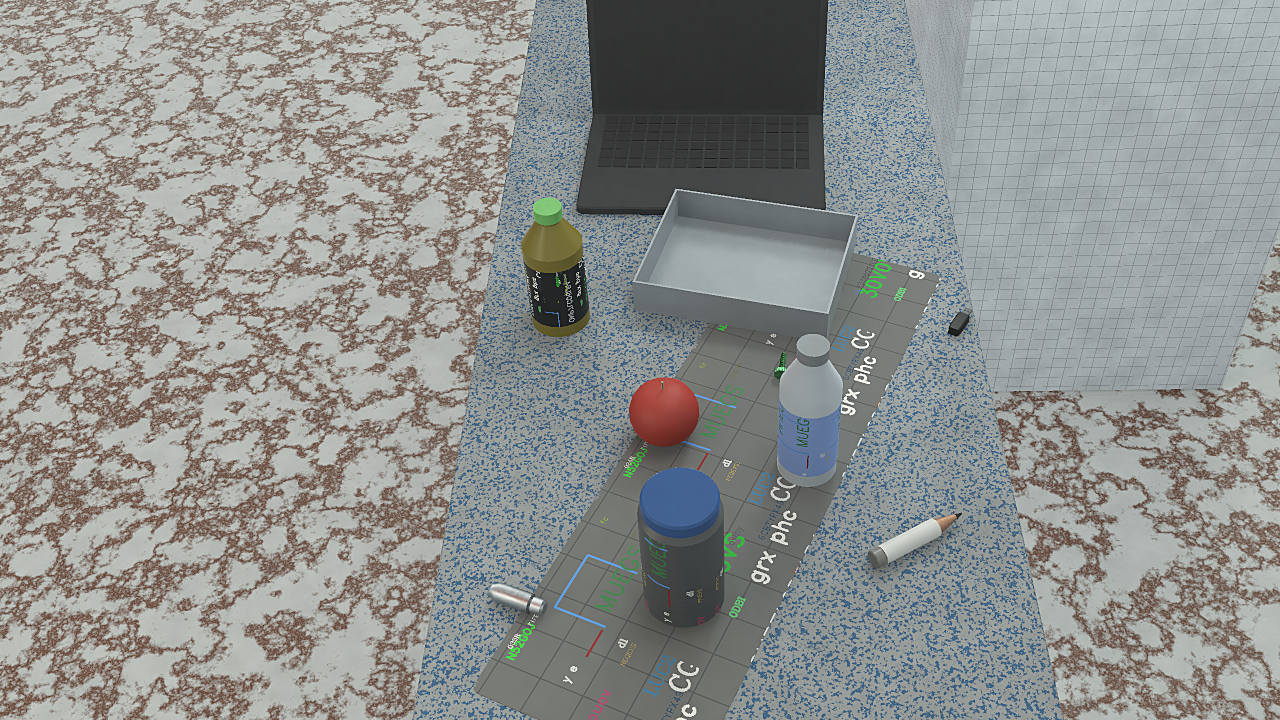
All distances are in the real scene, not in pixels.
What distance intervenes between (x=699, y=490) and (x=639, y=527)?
0.196 ft

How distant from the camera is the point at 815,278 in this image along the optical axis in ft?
4.917

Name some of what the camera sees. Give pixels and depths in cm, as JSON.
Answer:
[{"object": "jar", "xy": [682, 546], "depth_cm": 108.9}, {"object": "bottle", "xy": [555, 272], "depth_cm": 139.2}]

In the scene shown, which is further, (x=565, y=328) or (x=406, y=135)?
(x=406, y=135)

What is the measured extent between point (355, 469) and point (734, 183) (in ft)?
3.580

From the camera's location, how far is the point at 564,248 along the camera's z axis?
4.534 feet

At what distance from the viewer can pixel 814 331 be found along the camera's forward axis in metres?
1.422

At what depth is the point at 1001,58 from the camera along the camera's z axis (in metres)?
1.967

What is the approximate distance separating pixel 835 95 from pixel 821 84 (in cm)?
8.0

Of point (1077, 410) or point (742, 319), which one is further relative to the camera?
point (1077, 410)

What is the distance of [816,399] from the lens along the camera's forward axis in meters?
1.204

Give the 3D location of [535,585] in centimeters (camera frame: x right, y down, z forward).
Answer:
(-9.6, 20.8, 121.9)

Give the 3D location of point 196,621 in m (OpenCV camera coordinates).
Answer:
(-0.732, 0.431, 2.184)

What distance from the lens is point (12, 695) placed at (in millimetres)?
2100

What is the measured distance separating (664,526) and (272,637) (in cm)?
127.8

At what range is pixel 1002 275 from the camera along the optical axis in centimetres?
226.2

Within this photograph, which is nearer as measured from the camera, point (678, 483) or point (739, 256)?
point (678, 483)

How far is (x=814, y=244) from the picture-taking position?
5.058 feet
